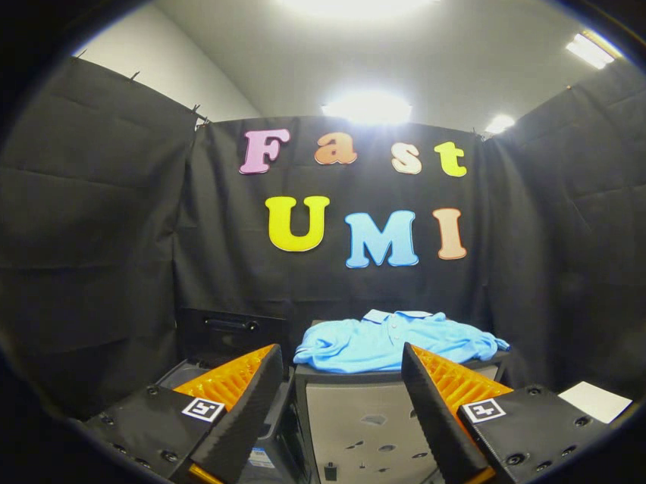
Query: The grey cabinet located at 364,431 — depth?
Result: It's 32.7 centimetres away.
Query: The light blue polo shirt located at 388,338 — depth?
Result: It's 43.4 centimetres away.
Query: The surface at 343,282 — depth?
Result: It's 116.2 centimetres away.
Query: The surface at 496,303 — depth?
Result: It's 97.4 centimetres away.
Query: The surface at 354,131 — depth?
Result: It's 131.5 centimetres away.
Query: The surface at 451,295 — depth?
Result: It's 109.6 centimetres away.
